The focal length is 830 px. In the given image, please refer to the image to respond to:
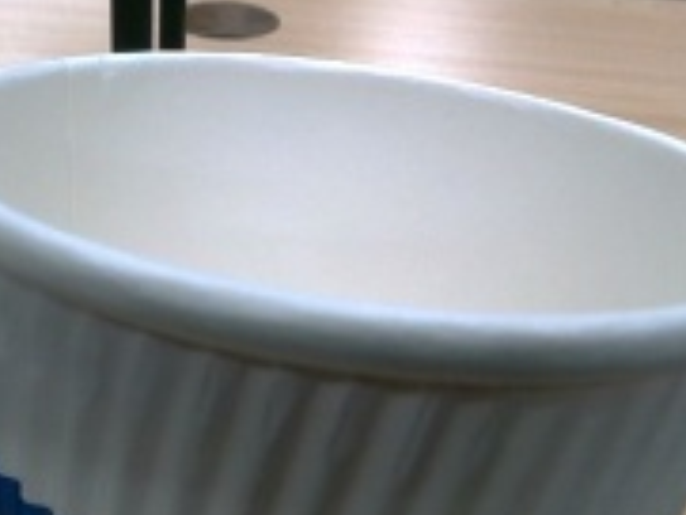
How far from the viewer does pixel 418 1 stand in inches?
15.94

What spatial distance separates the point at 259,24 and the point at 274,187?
281mm

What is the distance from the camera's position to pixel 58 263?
0.148ft

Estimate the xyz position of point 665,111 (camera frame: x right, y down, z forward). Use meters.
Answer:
(0.121, -0.056, 0.326)

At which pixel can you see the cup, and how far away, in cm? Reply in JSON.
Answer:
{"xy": [354, 372], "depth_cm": 4.5}

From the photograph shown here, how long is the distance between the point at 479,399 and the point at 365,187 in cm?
5.6

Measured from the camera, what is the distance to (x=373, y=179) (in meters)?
0.10

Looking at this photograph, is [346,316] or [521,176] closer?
[346,316]

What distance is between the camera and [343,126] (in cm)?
9.9

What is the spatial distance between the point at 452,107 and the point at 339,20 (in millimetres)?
293

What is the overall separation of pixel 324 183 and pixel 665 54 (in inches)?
12.65

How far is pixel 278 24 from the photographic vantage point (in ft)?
1.19

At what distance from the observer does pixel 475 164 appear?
3.86 inches

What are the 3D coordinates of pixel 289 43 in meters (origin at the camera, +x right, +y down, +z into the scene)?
(-0.023, -0.092, 0.348)

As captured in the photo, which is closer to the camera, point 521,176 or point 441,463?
point 441,463

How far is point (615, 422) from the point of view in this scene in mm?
51

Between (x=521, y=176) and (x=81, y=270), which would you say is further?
(x=521, y=176)

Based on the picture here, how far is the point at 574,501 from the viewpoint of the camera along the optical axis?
53mm
